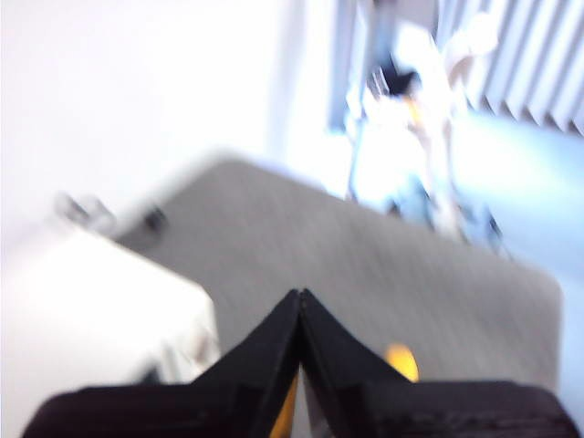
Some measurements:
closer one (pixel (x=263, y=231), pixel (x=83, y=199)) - Pixel (x=83, y=199)
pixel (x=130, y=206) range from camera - 83.6 centimeters
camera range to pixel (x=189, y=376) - 47.6 centimeters
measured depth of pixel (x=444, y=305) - 72.1 centimeters
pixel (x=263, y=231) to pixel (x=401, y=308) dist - 31.0 centimeters
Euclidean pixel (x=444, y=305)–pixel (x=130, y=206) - 62.6 centimeters
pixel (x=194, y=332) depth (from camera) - 44.9 centimeters
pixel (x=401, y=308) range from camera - 70.9 centimeters
